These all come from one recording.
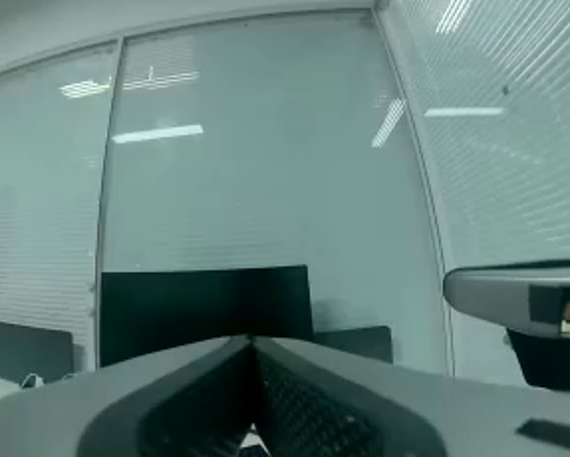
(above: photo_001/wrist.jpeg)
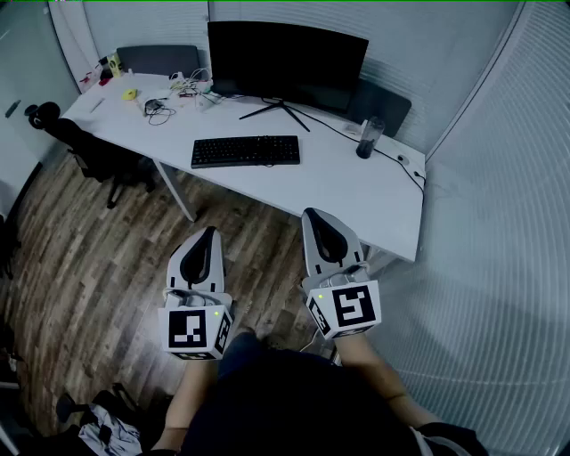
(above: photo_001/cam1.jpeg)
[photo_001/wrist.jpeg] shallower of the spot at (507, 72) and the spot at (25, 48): spot at (507, 72)
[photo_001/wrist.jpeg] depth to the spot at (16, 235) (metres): 1.045
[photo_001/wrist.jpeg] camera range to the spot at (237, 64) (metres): 1.169
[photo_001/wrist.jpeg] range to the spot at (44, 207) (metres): 1.065
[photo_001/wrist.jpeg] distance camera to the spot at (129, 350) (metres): 0.760
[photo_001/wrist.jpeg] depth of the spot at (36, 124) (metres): 1.132
